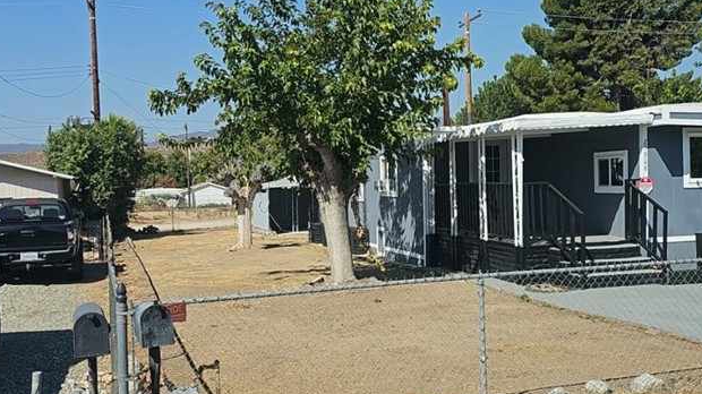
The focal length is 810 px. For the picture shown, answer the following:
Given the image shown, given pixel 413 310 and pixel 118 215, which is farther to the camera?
pixel 118 215

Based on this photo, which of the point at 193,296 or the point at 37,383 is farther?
the point at 193,296

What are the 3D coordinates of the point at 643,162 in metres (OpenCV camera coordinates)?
(5.18, -0.61, 14.06)

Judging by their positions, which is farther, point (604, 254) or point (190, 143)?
point (190, 143)

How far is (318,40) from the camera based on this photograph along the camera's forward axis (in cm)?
1383

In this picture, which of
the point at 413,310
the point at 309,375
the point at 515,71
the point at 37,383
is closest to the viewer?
the point at 37,383

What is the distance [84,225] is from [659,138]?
20.1 m

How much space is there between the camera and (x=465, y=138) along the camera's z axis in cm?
1561

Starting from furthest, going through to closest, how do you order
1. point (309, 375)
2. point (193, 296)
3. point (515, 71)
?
point (515, 71), point (193, 296), point (309, 375)

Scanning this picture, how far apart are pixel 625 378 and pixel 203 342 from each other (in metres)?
5.12

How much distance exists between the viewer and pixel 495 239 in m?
14.8

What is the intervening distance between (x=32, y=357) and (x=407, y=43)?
719 centimetres

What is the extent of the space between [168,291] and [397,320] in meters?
6.04

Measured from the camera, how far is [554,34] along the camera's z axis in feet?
119

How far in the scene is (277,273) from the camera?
18164 millimetres

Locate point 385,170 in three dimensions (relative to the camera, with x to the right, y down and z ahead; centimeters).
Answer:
(85, -65, 1976)

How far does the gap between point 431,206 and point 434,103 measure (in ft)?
12.8

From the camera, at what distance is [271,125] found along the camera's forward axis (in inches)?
550

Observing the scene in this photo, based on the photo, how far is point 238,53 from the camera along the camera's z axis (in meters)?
13.0

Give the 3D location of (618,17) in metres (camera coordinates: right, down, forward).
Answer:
(11.82, -7.92, 35.02)

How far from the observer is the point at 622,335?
373 inches

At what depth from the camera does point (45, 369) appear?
8682mm

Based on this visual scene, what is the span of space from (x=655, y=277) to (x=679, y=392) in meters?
7.28
